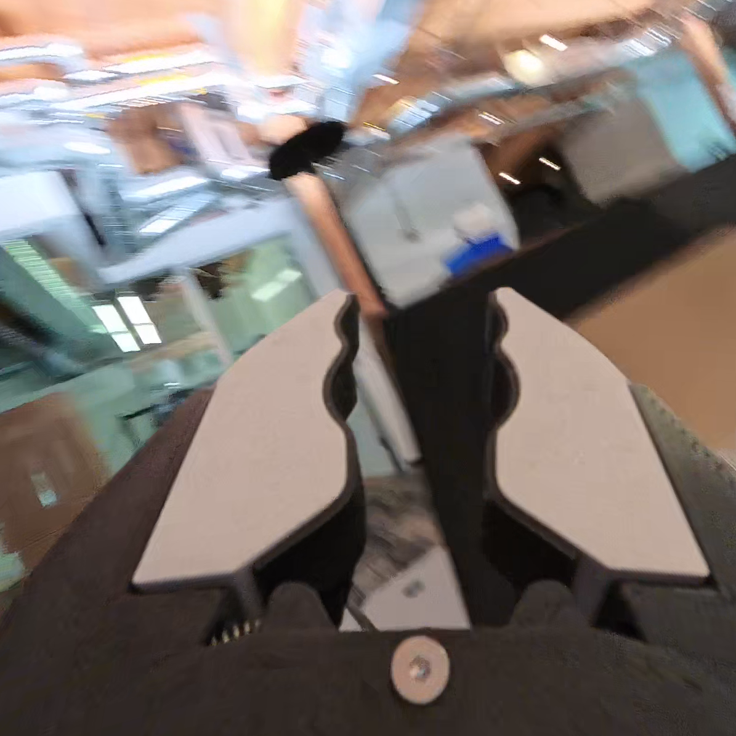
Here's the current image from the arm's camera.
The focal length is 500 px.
Estimate the distance between the camera and the spot at pixel column 251, row 541.
A: 0.11 m B: 0.07 m
=> B
In the actual world, the spot at pixel column 410, row 108 is how far from the spot at pixel column 364, row 63?
A: 2.59 m B: 1.22 m C: 1.78 m D: 0.84 m
=> B
Is the spot at pixel column 443, row 80 further away from the camera than the spot at pixel column 272, row 64?
A: No B: Yes
=> B
Estimate the true distance between the spot at pixel column 251, row 541 and the spot at pixel column 12, row 72.
A: 3.78 m B: 7.39 m
=> A
